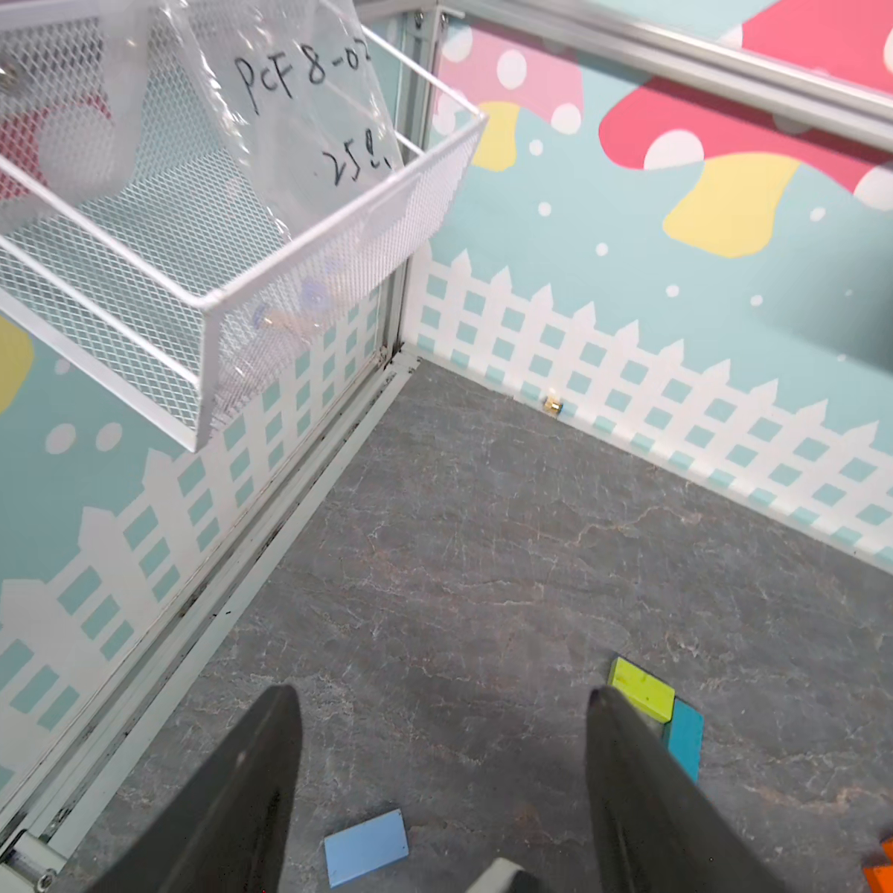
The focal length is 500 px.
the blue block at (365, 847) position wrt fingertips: 5.5 cm to the left, 33.9 cm down and 13.9 cm forward
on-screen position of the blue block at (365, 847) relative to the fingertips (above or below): below
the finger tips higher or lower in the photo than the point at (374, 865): higher
